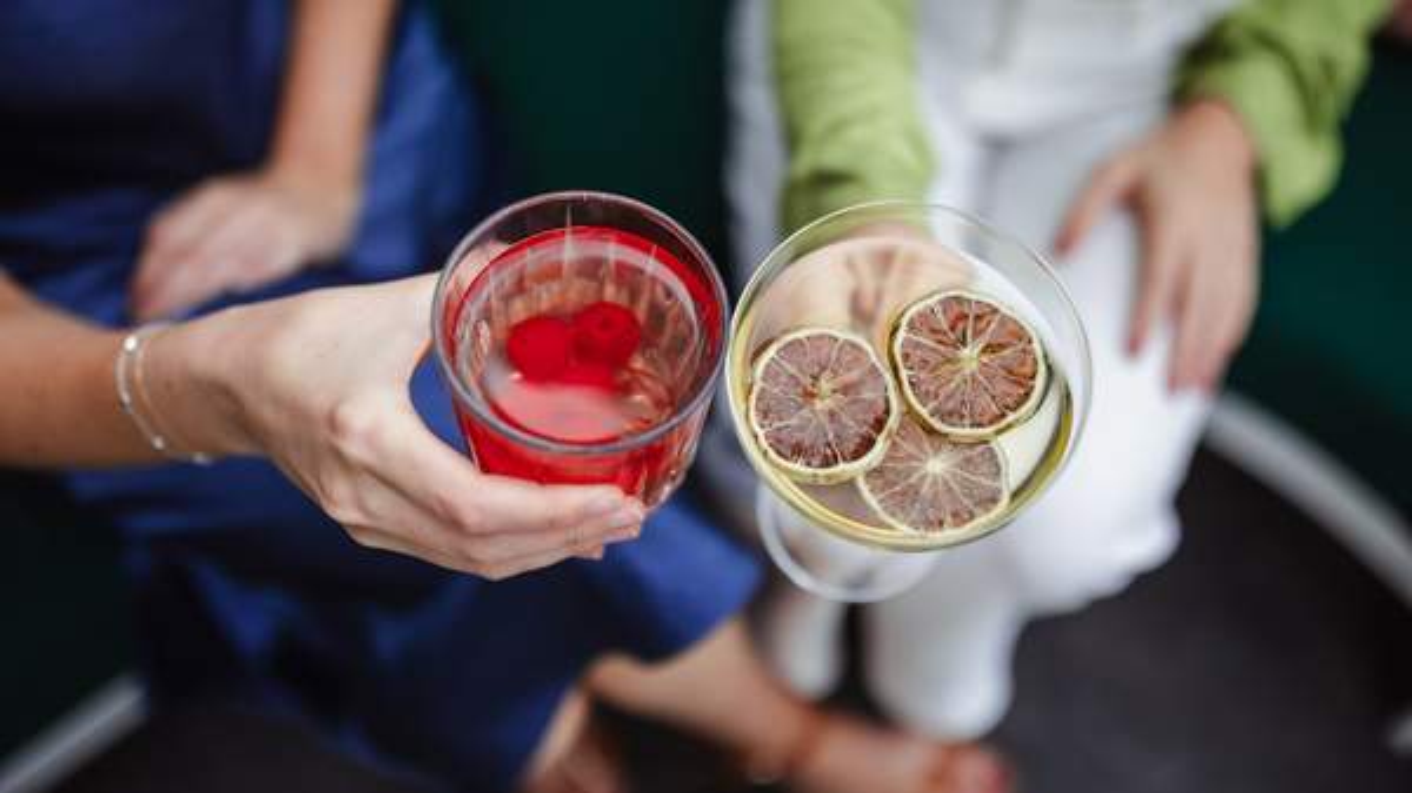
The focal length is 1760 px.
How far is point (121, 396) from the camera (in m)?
0.503
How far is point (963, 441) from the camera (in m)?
0.485
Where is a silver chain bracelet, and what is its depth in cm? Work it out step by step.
Location: (137, 394)
Endpoints: (123, 340), (175, 460)
Size in pixels = √((175 − 123)² + (460 − 340)²) = 131 px
Physical size ≈ 3.7 cm
Depth = focal length × physical size ÷ size in pixels = 1760 × 3.7 ÷ 131 = 49.7 cm
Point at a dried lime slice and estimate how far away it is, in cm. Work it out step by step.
Location: (822, 405)
Endpoints: (798, 330), (846, 478)
Size in pixels = √((846 − 798)² + (478 − 330)²) = 156 px
Physical size ≈ 4.3 cm
Depth = focal length × physical size ÷ size in pixels = 1760 × 4.3 ÷ 156 = 48.5 cm
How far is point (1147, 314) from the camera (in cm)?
66.6
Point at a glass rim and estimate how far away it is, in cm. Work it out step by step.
Location: (777, 264)
Endpoints: (730, 401), (1083, 335)
Size in pixels = √((1083 − 730)² + (401 − 335)²) = 359 px
Physical size ≈ 9.9 cm
Depth = focal length × physical size ÷ size in pixels = 1760 × 9.9 ÷ 359 = 48.5 cm
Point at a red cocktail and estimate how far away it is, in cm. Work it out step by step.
Location: (582, 342)
Endpoints: (525, 201), (648, 504)
Size in pixels = √((648 − 525)² + (504 − 201)²) = 327 px
Physical size ≈ 8.7 cm
Depth = focal length × physical size ÷ size in pixels = 1760 × 8.7 ÷ 327 = 46.8 cm
